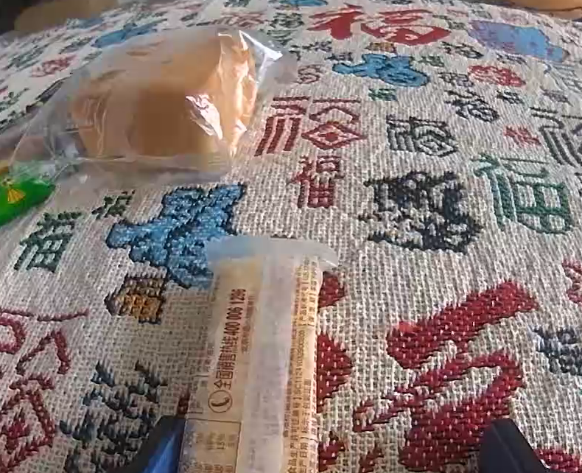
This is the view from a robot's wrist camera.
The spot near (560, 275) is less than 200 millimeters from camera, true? yes
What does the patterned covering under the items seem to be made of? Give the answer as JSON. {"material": "woven fabric"}
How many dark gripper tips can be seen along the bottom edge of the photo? Two gripper tips
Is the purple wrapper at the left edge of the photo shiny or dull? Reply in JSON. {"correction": "The wrapper at the left edge is green, not purple", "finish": "shiny"}
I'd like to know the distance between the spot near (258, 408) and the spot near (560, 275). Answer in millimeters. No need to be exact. 118 millimeters
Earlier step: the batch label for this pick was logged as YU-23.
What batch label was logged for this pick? YU-23
